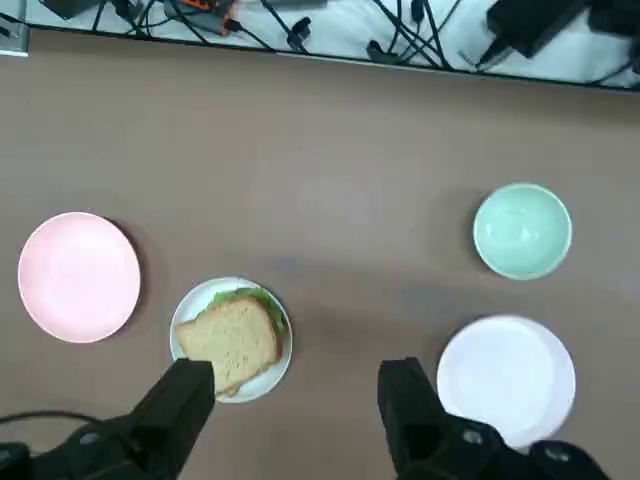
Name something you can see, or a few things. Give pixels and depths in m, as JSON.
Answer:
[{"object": "sandwich", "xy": [235, 343], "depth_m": 0.513}, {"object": "plate", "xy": [286, 355], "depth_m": 0.566}]

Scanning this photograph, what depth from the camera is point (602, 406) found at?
0.535 m

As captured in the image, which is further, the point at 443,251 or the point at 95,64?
the point at 95,64

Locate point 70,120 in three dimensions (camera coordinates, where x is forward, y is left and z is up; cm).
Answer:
(60.1, 39.6, 19.4)

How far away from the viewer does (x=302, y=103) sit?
563 mm

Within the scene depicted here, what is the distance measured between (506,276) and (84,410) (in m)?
0.676

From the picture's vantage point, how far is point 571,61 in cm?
52.3

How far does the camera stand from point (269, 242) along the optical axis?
575 millimetres

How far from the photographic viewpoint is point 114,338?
1.990ft

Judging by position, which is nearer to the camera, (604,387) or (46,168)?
(604,387)

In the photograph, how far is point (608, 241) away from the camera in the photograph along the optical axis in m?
0.526

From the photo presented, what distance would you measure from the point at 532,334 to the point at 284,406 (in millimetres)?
372

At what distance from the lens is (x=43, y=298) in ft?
1.979

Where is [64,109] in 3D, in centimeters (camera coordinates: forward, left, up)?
(60.2, 40.6, 21.2)

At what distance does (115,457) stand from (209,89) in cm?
57.9

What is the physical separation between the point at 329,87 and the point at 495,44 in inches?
9.09

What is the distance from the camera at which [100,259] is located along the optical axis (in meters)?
0.599
